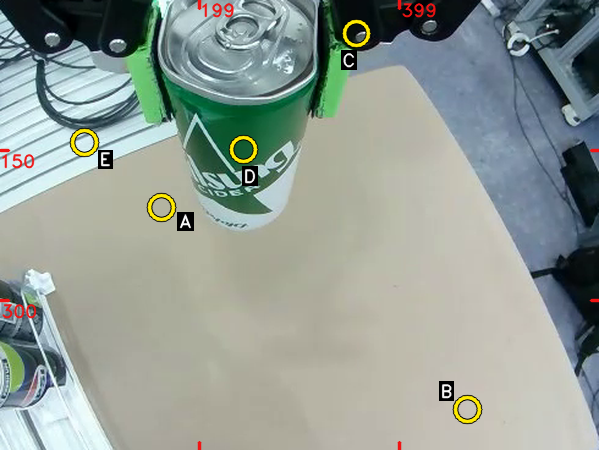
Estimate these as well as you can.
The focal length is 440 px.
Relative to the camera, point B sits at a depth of 43 centimeters.
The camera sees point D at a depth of 14 centimeters.
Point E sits 59 centimeters from the camera.
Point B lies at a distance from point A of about 39 centimeters.
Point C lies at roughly 10 centimeters from the camera.
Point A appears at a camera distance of 44 centimeters.
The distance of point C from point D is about 5 centimeters.
